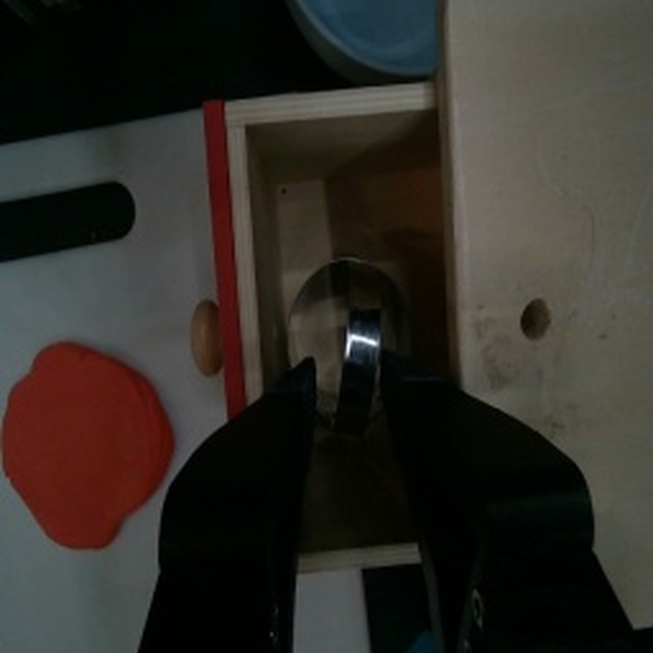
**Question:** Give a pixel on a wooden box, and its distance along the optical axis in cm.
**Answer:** (547, 230), 11 cm

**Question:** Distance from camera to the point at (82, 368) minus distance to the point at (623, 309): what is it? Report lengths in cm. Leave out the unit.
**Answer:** 10

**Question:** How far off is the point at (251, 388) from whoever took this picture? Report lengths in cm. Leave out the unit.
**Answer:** 13

